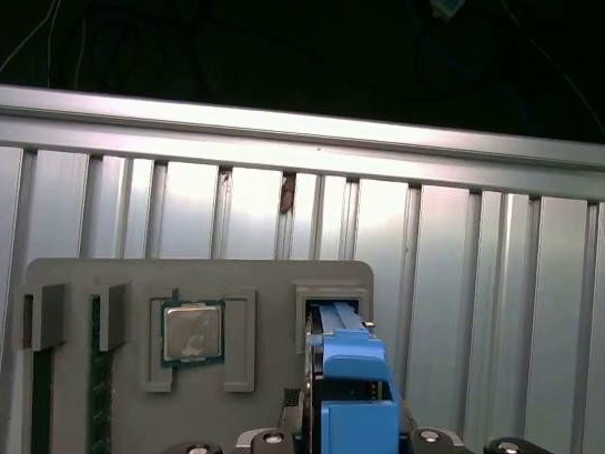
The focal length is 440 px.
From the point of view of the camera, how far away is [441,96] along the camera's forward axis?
111.2cm

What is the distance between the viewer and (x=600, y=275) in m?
0.275

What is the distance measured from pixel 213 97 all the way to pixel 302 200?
91.7 centimetres

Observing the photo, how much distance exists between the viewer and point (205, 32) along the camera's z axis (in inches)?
43.89

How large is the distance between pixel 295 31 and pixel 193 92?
0.299 m

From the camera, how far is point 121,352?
26.0cm

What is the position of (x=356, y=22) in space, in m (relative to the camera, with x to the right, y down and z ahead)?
(0.138, -0.517, 1.113)

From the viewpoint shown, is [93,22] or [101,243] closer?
[101,243]

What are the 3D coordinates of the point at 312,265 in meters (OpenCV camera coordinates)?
(0.006, 0.023, 0.263)

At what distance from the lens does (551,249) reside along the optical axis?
0.904ft

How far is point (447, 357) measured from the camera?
272mm

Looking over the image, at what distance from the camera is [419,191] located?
279 millimetres

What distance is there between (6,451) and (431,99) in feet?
3.571

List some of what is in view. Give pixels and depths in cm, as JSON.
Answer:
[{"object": "grey tray", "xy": [122, 288], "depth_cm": 25.6}, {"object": "disk", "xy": [356, 432], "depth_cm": 11.3}, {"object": "bench", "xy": [523, 330], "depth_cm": 27.3}]

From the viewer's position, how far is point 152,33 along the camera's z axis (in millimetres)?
1117

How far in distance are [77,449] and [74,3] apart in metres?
1.190

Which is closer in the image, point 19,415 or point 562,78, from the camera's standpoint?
point 19,415

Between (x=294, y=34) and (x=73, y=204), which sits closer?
(x=73, y=204)
